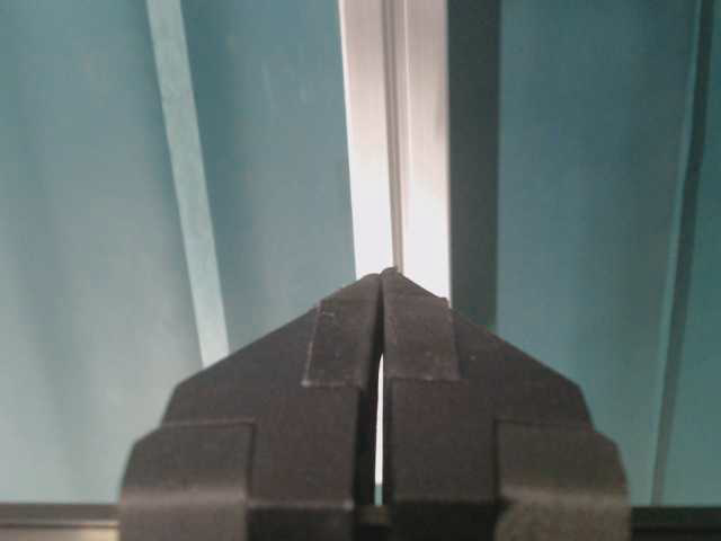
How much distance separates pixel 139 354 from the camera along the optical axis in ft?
0.999

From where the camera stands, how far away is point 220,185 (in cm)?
27.6

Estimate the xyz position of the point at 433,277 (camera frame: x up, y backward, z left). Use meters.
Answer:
(0.001, -0.240, -0.025)

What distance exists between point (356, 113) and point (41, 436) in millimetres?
209

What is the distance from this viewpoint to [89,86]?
26.3 centimetres

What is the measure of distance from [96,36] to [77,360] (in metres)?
0.131

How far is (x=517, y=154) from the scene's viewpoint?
268mm

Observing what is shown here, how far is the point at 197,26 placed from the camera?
0.254 m

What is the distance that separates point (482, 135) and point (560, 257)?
5.7 cm

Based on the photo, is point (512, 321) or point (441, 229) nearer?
point (441, 229)

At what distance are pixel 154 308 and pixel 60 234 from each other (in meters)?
0.046

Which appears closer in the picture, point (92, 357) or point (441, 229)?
point (441, 229)

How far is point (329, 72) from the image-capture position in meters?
0.259

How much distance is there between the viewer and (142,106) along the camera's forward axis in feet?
0.871

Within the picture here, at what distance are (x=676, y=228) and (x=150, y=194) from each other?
0.656 feet

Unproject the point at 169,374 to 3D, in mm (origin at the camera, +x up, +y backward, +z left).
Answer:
(-39, -308, 78)

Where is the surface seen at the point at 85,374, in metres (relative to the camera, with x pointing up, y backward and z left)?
(-0.040, -0.309, 0.114)

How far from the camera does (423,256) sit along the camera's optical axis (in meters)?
0.237

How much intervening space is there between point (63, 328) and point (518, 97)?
201 millimetres

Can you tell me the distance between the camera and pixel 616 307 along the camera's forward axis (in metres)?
0.290
